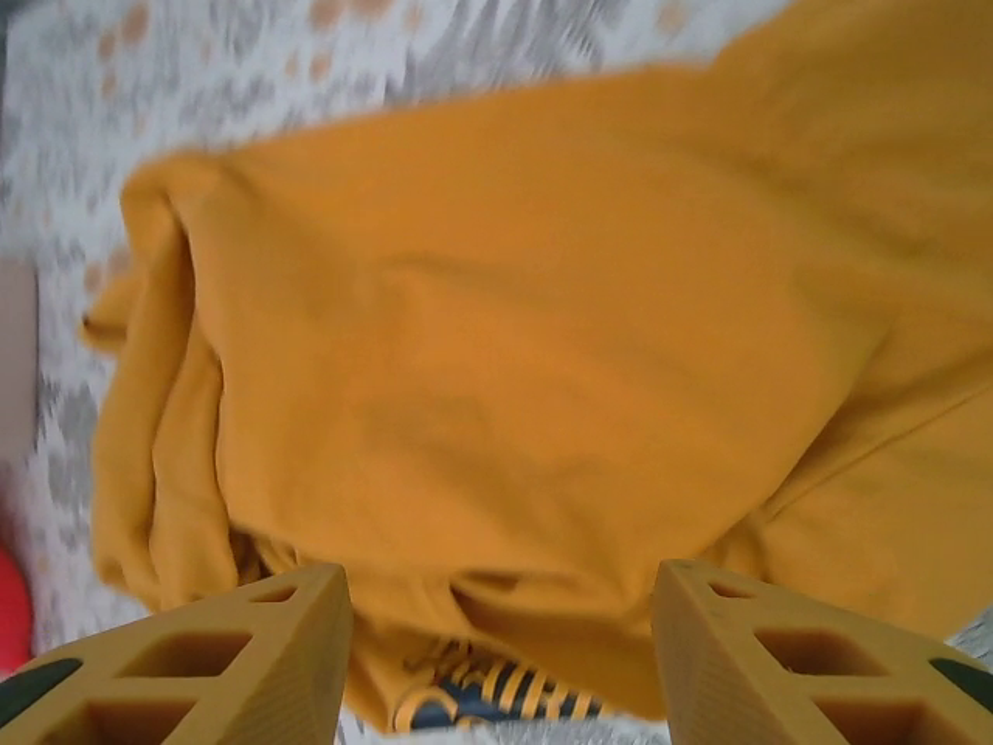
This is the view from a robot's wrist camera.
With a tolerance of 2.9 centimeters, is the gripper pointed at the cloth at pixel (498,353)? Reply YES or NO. NO.
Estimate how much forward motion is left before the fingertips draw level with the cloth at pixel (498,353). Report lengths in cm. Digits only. 18.4
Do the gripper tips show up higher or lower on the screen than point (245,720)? Higher.
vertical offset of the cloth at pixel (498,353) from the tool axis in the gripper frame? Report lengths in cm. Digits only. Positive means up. -4.4
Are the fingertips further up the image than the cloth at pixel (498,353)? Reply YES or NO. NO.
